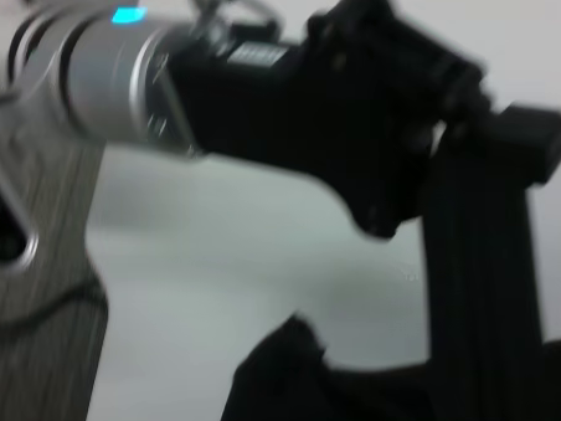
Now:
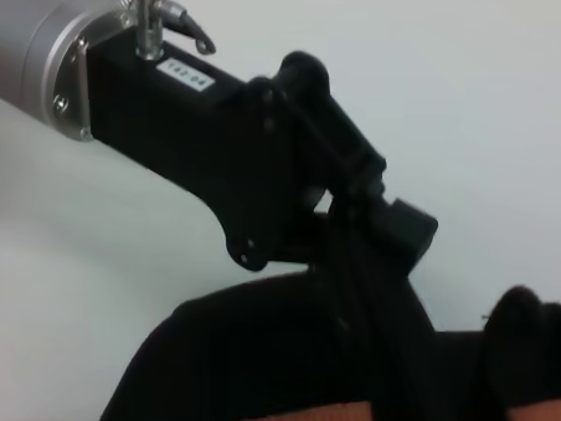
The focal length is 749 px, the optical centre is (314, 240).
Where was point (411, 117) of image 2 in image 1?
[511, 87]
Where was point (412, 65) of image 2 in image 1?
[507, 27]
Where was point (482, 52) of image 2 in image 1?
out of view
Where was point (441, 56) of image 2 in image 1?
[538, 9]
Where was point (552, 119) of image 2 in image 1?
out of view
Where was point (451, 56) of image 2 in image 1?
[550, 6]
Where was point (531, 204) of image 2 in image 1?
out of view
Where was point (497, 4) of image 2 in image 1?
out of view
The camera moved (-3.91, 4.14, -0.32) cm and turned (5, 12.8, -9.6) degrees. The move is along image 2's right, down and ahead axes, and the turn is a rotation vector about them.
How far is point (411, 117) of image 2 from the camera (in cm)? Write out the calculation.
In image 1: (511, 87)
Lens distortion: small
With the camera's turn undone = (511, 87) rotated by (-5, -12.8, 9.6) degrees = (355, 178)
Shift in y = 178 − 117 = 61 px
Pixels from centre = 178 − 240 = -62 px
Depth = (focal length × move down − pixels from centre × move ahead) / shift = (749 × 4.14 − (-62) × (-0.32)) / 61 = (3100.86 − 19.84) / 61 = 3081.02 / 61 = 50.5 cm
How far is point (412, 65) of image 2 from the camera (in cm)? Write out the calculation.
In image 1: (507, 27)
Lens distortion: small
With the camera's turn undone = (507, 27) rotated by (-5, -12.8, 9.6) degrees = (360, 122)
Shift in y = 122 − 65 = 57 px
Pixels from centre = 122 − 240 = -118 px
Depth = (focal length × move down − pixels from centre × move ahead) / shift = (749 × 4.14 − (-118) × (-0.32)) / 57 = (3100.86 − 37.76) / 57 = 3063.1 / 57 = 53.7 cm
